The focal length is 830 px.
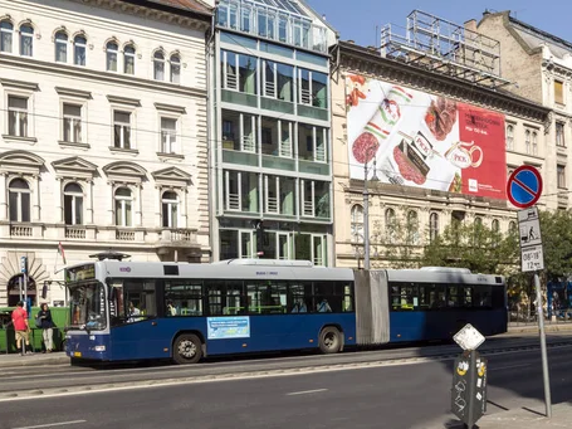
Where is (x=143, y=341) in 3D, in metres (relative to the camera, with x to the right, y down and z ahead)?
(-3.79, 3.39, 22.16)

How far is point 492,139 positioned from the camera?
5451 cm

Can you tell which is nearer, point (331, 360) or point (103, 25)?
point (331, 360)

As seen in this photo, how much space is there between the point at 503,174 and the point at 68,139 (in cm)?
3081

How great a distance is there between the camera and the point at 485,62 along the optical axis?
197 ft

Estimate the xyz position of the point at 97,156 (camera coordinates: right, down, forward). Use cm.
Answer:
(-829, -254, 3655)

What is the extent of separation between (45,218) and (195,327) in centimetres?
1400

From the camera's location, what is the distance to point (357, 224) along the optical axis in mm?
46293

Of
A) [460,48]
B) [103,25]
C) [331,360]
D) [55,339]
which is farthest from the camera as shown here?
[460,48]

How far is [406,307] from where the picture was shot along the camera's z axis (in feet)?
94.8

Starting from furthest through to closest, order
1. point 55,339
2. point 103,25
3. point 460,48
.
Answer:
point 460,48 > point 103,25 > point 55,339

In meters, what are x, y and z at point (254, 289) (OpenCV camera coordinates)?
(-0.95, 2.27, 24.94)

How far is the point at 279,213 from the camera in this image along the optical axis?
42.8 meters

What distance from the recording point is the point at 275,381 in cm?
1698

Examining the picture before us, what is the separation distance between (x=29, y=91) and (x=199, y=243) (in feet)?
33.3

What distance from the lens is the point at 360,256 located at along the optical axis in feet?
148

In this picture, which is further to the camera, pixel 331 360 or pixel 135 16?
pixel 135 16

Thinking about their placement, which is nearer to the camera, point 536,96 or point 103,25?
point 103,25

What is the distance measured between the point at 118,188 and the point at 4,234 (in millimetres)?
5598

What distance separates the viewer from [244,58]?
41.8 m

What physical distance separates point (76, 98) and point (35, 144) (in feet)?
9.16

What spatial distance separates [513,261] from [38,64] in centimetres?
2873

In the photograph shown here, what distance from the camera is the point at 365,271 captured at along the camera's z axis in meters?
27.8
